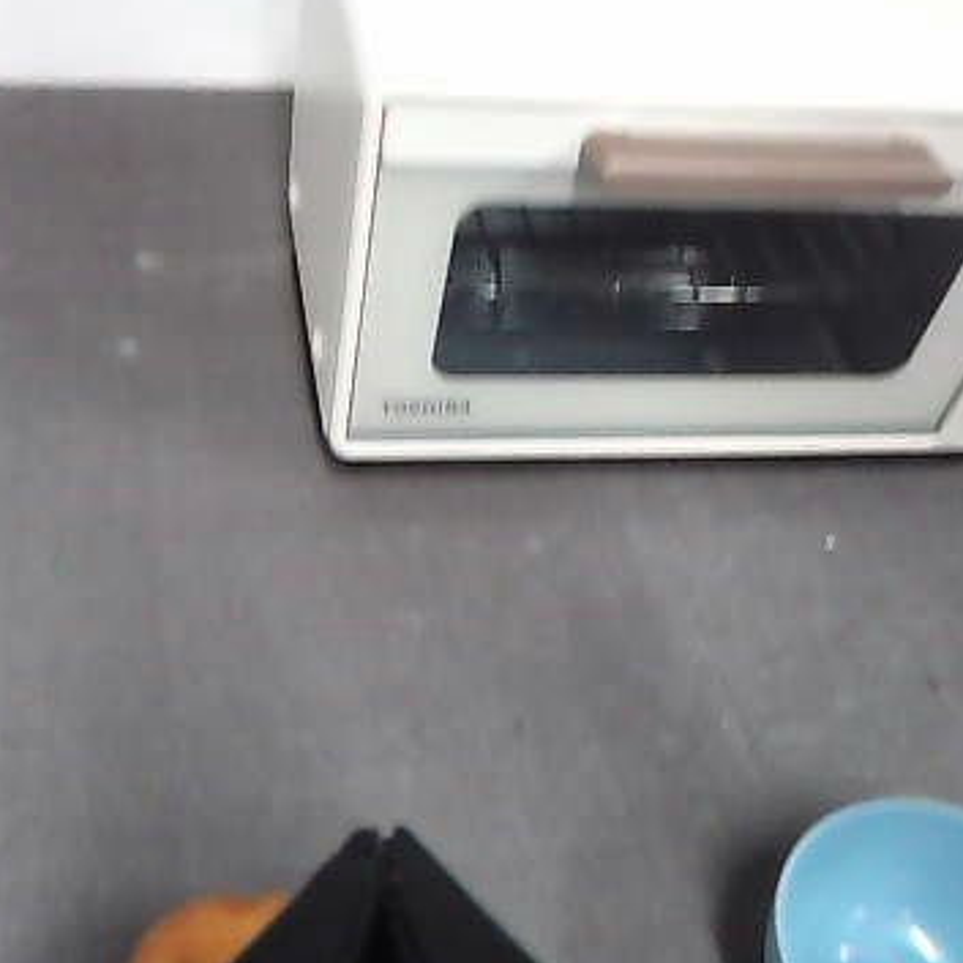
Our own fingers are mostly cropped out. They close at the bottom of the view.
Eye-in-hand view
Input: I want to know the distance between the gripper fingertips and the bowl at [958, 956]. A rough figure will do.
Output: 397 mm.
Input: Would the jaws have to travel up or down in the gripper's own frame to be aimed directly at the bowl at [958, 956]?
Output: Down.
